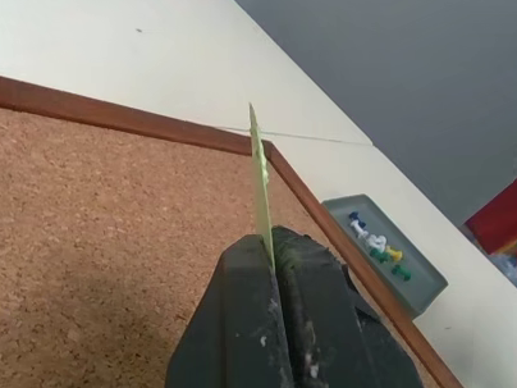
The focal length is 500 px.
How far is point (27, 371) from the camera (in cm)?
11.9
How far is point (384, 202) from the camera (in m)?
0.464
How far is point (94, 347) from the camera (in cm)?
13.6
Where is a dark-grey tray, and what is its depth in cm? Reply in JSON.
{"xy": [419, 275], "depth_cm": 36.3}
